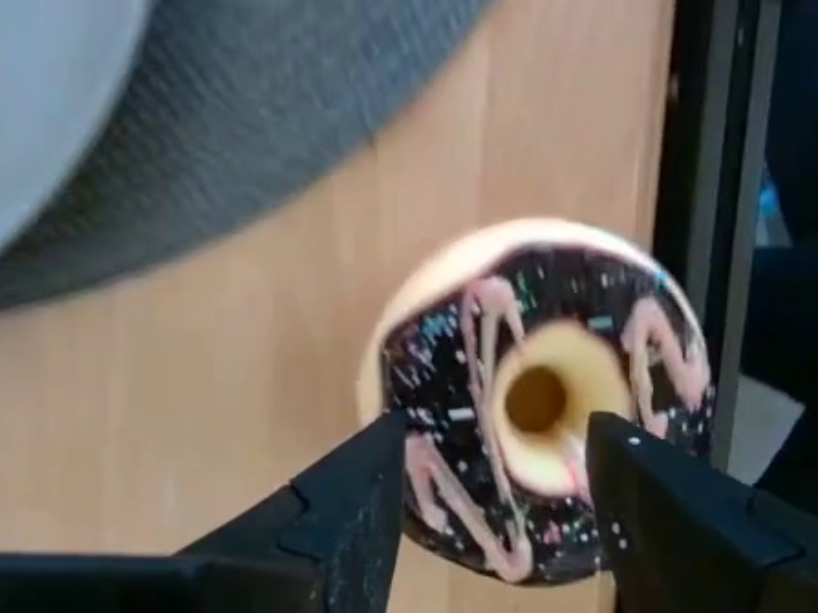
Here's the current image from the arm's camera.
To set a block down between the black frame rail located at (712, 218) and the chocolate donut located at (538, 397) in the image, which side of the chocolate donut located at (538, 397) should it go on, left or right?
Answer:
Right
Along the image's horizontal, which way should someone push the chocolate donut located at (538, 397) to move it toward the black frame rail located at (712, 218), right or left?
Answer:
Right
